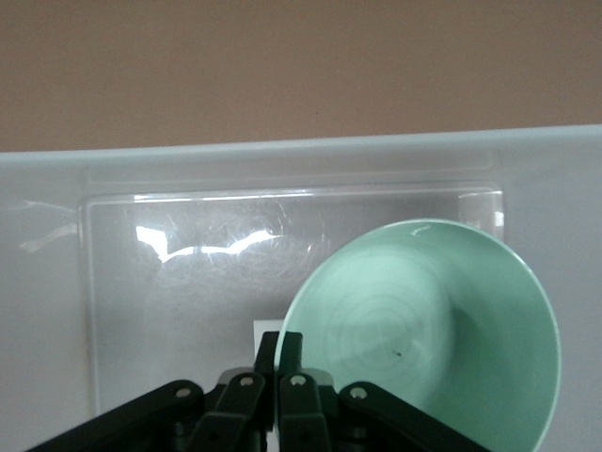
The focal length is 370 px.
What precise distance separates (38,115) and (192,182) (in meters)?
0.14

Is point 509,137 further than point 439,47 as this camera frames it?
No

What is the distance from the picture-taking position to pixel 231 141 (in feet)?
0.85

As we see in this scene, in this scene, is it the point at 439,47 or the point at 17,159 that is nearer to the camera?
the point at 17,159

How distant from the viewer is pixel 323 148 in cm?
16.2

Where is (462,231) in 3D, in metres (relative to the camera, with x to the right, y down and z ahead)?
(0.070, 0.001, 0.160)

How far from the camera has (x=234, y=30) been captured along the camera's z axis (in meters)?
0.26

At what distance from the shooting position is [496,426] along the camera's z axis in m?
0.17

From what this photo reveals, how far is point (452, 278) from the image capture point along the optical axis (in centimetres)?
19.3

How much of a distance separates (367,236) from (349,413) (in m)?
0.08

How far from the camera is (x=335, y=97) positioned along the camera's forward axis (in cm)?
25.7

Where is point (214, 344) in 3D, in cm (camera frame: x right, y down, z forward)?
(-6.4, 8.2, 26.1)

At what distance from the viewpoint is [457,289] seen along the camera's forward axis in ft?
0.64

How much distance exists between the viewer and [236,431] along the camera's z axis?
0.285ft

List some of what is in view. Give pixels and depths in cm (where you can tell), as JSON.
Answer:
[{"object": "clear box", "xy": [283, 154]}, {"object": "white label", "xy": [263, 330]}, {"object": "mint-green bowl", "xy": [443, 330], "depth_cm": 20.3}]

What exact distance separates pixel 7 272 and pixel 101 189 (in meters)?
0.09

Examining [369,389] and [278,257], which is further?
[278,257]

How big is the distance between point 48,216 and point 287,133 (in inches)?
6.84
